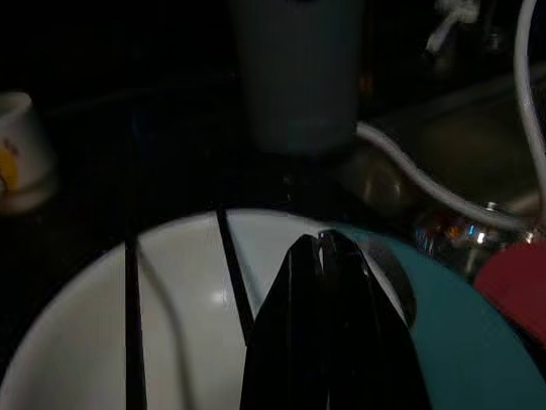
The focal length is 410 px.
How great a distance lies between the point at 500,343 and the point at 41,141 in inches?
14.94

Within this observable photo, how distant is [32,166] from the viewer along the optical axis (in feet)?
1.173

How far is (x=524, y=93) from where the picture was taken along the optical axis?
14.75 inches

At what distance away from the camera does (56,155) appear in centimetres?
38.6

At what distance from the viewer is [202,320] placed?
20.8 centimetres

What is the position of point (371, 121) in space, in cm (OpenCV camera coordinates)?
(11.1, -9.4, 45.2)

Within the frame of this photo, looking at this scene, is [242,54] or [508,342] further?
[242,54]

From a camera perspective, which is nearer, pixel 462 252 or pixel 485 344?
pixel 485 344

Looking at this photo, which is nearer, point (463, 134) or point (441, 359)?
point (441, 359)

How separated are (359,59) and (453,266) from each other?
0.272 meters

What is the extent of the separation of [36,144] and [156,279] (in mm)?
231

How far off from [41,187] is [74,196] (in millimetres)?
27

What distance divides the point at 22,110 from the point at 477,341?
1.221 feet

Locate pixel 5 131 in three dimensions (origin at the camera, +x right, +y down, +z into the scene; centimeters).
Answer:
(-21.5, -5.9, 33.3)

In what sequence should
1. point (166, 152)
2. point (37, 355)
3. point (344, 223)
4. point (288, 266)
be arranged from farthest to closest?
point (166, 152) > point (344, 223) > point (37, 355) > point (288, 266)

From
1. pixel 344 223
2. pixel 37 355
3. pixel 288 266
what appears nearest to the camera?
pixel 288 266

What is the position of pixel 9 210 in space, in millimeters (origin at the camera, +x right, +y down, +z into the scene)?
(-226, 5, 357)

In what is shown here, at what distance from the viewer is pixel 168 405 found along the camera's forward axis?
0.186m

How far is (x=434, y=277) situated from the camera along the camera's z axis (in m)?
0.243

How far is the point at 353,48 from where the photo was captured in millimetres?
355

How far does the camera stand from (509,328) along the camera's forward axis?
0.202 metres

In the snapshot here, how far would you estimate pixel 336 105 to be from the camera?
0.379 meters

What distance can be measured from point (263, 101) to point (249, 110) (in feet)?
0.099
